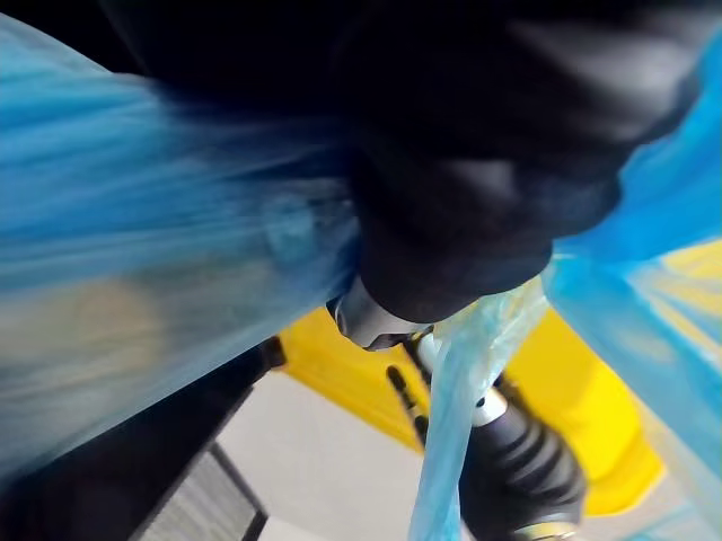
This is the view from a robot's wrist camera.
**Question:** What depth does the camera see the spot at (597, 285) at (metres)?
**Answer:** 0.155 meters

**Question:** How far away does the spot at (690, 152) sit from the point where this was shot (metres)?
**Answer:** 0.118 meters

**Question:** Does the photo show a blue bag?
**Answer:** yes

